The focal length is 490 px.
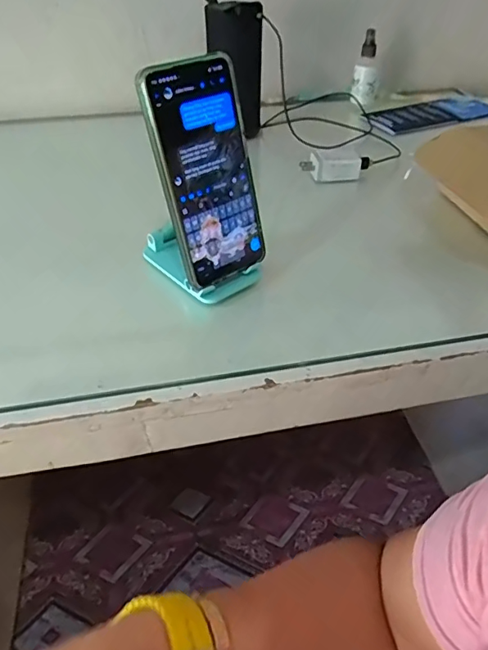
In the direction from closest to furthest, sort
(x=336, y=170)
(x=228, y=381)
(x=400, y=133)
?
(x=228, y=381) < (x=336, y=170) < (x=400, y=133)

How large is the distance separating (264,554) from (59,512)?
0.446 metres

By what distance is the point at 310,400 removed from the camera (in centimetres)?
38.6

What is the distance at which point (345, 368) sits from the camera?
1.236 ft

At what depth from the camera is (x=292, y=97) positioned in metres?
0.880

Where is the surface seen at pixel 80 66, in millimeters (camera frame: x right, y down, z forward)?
(-262, -414, 789)

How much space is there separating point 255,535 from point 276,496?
0.109m

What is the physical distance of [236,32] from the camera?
641 mm

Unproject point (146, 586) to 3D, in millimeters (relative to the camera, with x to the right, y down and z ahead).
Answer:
(-190, 509, 956)

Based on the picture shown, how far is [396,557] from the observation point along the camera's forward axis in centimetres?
32.4

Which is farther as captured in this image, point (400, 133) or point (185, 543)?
point (185, 543)

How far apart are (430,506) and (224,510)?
451 millimetres

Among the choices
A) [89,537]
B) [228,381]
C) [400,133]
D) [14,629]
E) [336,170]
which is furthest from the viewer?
[89,537]

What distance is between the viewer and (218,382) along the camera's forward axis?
0.363m

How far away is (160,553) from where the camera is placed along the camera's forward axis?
1009mm

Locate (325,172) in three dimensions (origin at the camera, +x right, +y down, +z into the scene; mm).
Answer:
(100, -187, 603)

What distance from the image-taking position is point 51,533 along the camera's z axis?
1.036 meters

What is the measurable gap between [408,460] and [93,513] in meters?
0.729

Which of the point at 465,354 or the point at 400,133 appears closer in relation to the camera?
the point at 465,354

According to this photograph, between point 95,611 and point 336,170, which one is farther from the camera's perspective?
point 95,611

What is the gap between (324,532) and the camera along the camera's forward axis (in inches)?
41.40

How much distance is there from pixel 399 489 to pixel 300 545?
0.883 feet

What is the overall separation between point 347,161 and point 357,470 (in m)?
0.794
